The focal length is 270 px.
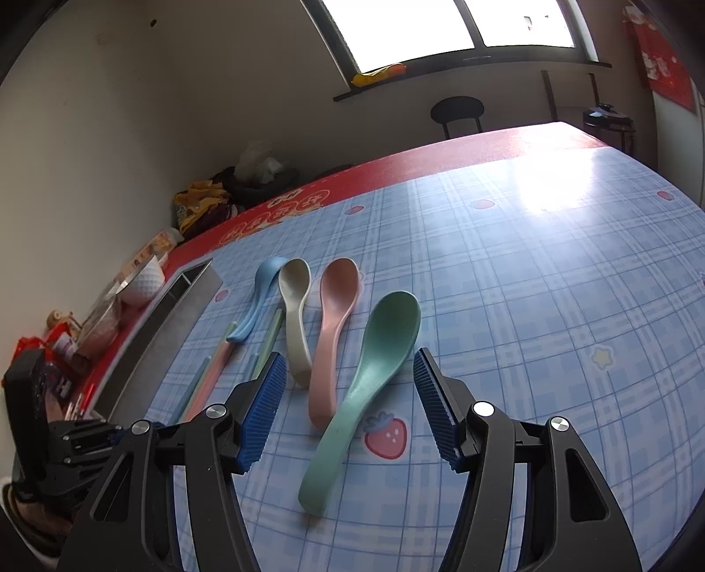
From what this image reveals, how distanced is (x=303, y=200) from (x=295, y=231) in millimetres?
151

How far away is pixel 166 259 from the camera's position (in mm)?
682

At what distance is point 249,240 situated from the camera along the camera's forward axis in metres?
0.485

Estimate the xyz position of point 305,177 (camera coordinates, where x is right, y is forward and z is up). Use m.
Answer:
(-0.215, 1.298, 0.592)

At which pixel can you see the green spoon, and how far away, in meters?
(384,335), 0.172 meters

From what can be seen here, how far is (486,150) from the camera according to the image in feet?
1.235

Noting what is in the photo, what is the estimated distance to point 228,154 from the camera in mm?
1249

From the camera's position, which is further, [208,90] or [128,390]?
[208,90]

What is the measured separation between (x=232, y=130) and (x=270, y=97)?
0.275 metres

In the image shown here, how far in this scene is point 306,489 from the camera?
10.9cm

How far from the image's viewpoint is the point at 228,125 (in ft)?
3.748

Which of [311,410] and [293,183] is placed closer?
[311,410]

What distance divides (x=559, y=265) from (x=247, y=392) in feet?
0.707

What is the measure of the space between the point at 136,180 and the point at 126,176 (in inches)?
2.19

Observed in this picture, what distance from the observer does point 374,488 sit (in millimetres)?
112

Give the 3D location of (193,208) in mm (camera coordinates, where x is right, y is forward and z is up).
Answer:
(-614, 927, 334)

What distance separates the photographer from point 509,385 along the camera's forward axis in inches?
4.81

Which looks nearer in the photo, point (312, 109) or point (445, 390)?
point (445, 390)
